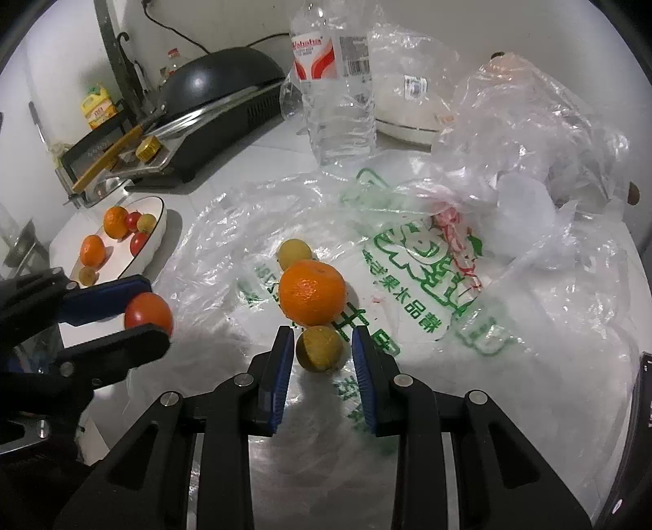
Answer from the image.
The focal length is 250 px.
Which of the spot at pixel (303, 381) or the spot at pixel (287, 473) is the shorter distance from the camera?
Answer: spot at pixel (287, 473)
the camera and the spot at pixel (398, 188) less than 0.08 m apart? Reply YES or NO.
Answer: NO.
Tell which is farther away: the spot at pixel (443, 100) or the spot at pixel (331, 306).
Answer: spot at pixel (443, 100)
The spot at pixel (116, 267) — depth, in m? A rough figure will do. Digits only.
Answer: 0.23
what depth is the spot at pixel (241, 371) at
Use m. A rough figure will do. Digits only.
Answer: 0.14
